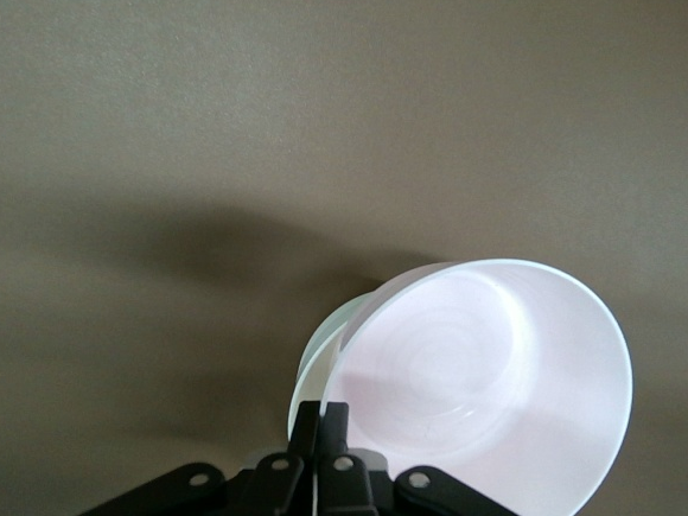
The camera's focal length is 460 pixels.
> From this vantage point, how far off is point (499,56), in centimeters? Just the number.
22.5
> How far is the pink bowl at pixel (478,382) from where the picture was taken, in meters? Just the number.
0.213
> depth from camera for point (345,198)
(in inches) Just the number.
8.8
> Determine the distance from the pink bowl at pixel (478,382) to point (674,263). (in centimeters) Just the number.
17.6
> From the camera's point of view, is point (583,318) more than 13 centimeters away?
Yes
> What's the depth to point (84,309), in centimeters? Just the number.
20.4
